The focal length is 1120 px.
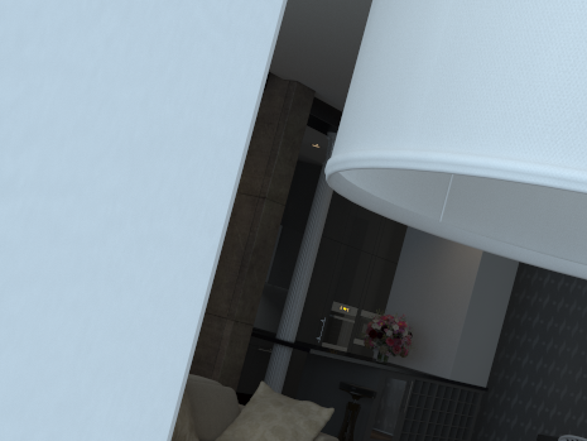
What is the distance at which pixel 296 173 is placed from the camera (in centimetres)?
1369

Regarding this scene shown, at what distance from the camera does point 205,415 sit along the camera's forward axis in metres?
6.17

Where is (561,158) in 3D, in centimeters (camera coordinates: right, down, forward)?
(20, -4, 84)

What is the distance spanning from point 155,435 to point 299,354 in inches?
530

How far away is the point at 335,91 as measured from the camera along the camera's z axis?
9.06 meters

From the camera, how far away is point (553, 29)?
86 centimetres

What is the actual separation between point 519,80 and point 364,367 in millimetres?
10290

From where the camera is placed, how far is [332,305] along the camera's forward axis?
14.0m

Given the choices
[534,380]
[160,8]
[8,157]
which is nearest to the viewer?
[8,157]

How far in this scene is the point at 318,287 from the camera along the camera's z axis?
1373cm

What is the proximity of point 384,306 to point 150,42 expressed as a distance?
14.9 metres

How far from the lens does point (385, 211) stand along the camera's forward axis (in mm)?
1344

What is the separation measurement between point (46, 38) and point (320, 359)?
11.2 meters

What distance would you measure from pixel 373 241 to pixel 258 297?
5615 millimetres

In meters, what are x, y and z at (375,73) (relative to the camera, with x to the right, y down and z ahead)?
(0.07, -0.13, 1.02)

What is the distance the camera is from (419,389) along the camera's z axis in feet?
38.1

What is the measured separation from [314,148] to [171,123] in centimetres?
1213

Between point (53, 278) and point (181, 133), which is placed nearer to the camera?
point (53, 278)

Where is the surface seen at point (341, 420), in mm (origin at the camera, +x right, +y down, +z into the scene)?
(478, 1985, 11047)

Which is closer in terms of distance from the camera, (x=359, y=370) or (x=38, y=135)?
(x=38, y=135)

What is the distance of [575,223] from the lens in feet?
4.85

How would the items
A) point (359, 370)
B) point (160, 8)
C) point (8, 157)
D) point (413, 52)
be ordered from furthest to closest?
point (359, 370) > point (413, 52) > point (160, 8) > point (8, 157)

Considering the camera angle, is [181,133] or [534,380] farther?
[534,380]
